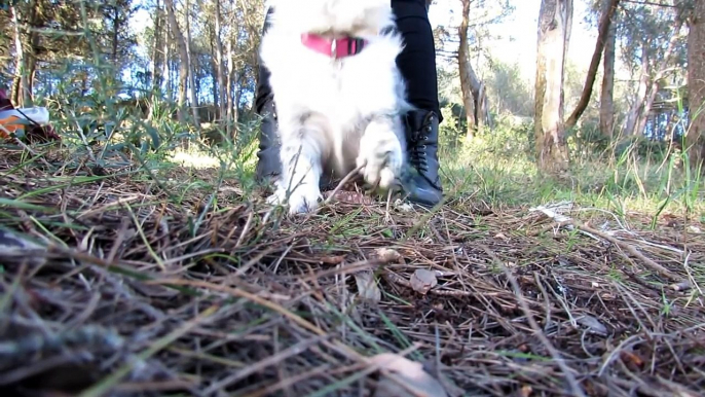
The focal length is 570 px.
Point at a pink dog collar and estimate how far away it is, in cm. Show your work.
Pixel: (333, 45)
Opposite edges: (301, 42), (363, 47)
Apparent size = √((363 − 301)² + (47 − 42)²) = 62 px
Actual size ≈ 12.0 cm
Depth = focal length × actual size / apparent size = 570 × 12.0 / 62 = 110.3 cm
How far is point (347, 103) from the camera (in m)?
1.127
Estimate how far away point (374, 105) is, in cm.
114.1
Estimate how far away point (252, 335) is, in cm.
47.9
